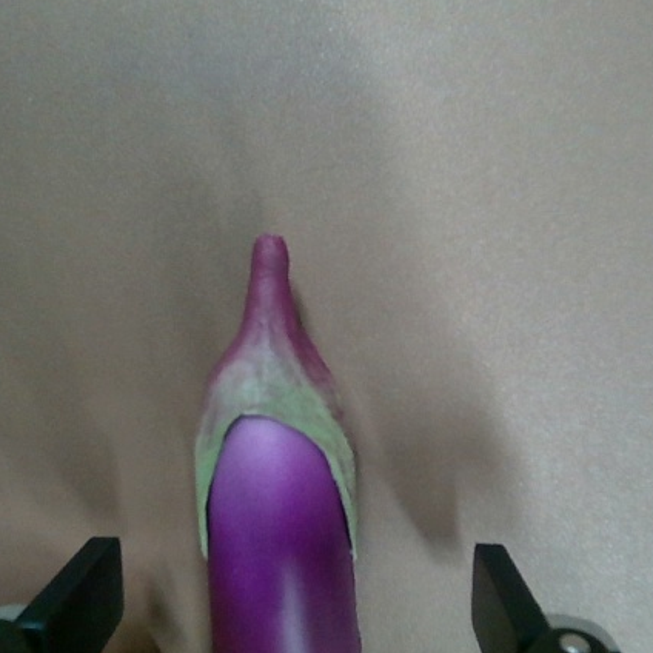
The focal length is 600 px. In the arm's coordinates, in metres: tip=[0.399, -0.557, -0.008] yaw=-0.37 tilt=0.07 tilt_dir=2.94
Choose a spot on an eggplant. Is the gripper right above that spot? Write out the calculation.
Eggplant: at (277, 530)
Where the gripper would land: (298, 577)
Offset right in the image ≈ 0.002 m
Offset up in the image ≈ 0.030 m
Image right, in the arm's axes = (cos(yaw), sin(yaw)) = (cos(-0.37), sin(-0.37)) = (0.932, -0.362)
Image up, in the arm's axes = (-sin(yaw), cos(yaw)) = (0.362, 0.932)
Move = offset right × image right + offset up × image up = 0.002 × (0.932, -0.362) + 0.030 × (0.362, 0.932) = (0.013, 0.027) m
Goal = tip + move = (0.399, -0.557) + (0.013, 0.027) = (0.412, -0.530) m
Length of the move = √(0.013² + 0.027²) = 0.030 m
Lined up (within 0.02 m)? 0.030 ≥ 0.02, so no
